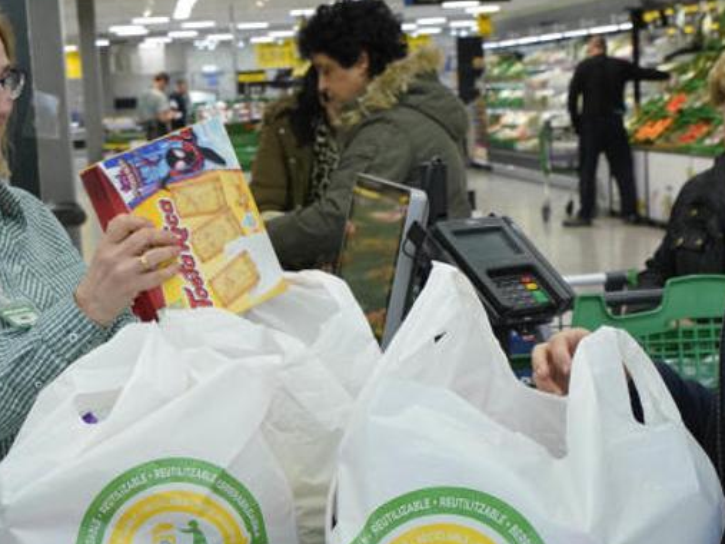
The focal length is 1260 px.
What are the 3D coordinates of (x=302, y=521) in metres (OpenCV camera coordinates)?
(-0.07, 0.30, 1.49)

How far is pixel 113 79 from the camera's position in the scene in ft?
135

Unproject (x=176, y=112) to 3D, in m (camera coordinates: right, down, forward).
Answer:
(-3.29, -2.82, 21.98)

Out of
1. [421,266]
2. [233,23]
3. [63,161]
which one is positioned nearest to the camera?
[421,266]

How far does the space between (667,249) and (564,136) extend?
11379mm

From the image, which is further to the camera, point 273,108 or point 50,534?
point 273,108

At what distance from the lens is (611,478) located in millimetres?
1226

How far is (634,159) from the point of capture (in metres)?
12.3

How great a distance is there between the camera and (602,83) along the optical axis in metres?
11.6

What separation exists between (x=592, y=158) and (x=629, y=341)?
10857 mm

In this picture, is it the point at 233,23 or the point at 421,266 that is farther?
the point at 233,23

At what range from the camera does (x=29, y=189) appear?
336 cm

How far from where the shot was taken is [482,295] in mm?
1942

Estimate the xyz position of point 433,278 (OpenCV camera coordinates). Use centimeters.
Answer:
(9, 1, 152)

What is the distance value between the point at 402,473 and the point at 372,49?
281 centimetres

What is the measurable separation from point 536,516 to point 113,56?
1681 inches

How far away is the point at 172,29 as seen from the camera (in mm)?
36067

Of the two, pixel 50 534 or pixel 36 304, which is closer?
pixel 50 534

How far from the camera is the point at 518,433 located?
4.41 ft

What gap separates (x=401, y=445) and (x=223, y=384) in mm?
223

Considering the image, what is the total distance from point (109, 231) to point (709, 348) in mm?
1244

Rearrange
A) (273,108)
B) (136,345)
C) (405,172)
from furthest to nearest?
(273,108)
(405,172)
(136,345)

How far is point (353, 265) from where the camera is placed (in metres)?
2.69
